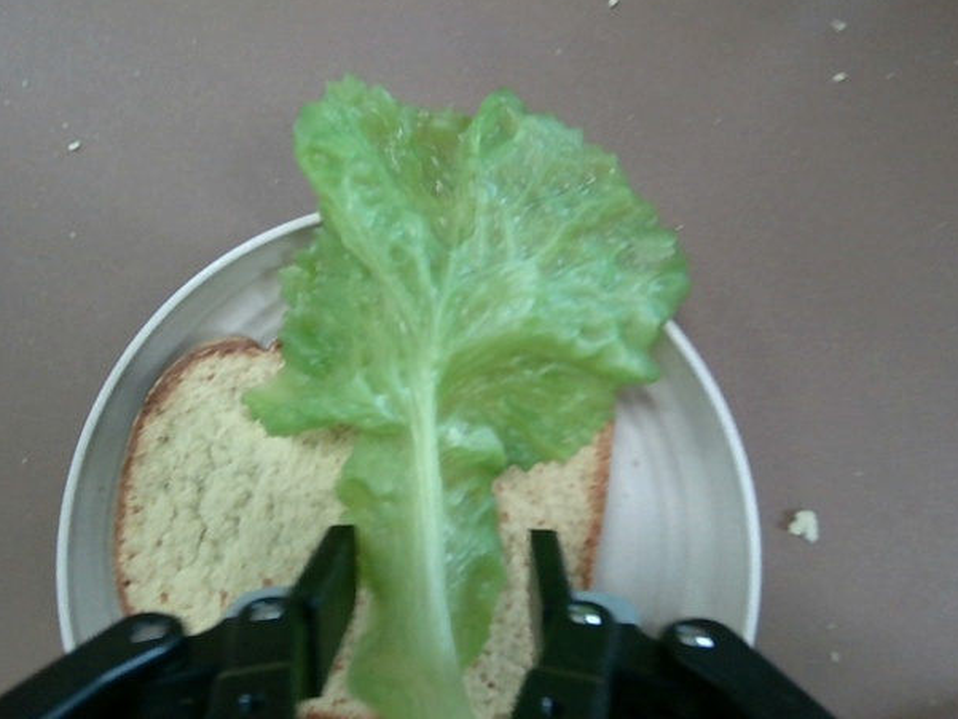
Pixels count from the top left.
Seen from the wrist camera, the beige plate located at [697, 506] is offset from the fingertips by 7.4 centimeters right.
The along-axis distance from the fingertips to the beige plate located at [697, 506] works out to 1.8 centimeters.
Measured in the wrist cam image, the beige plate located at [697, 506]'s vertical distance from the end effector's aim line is 0.8 centimeters up.
